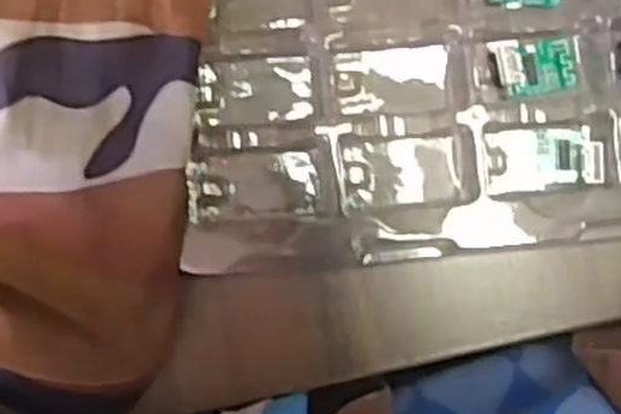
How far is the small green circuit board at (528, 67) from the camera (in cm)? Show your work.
Opposite edges: (492, 71), (579, 63)
Real size ~ 2.8 cm
Apparent size = sqrt((579 - 492)**2 + (71 - 63)**2) = 87 px
Focal length ~ 900 px
Distance = focal length * real size / apparent size = 900 * 2.8 / 87 = 29.0 cm
